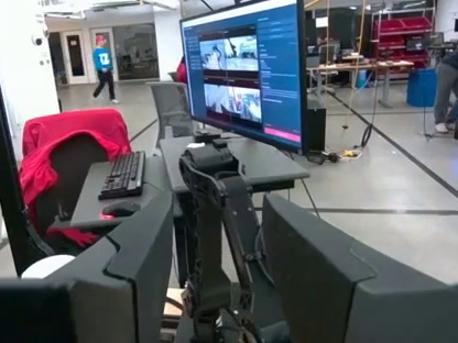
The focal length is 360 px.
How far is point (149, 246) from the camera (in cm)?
7.1
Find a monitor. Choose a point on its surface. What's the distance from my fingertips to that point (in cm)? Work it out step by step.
Where the fingertips would meet: at (218, 206), depth ≈ 10.9 cm
Monitor: at (243, 40), depth ≈ 108.1 cm
Ahead = object depth − fingertip depth = 108.1 − 10.9 = 97.2 cm
Right of the fingertips ≈ 17.1 cm
Down from the fingertips ≈ -34.0 cm
Straight-line distance = √(ahead² + right² + down²) = √(97.2² + 17.1² + (-34.0)²) = 104.4 cm
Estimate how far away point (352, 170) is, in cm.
359.1
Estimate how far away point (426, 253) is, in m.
2.282
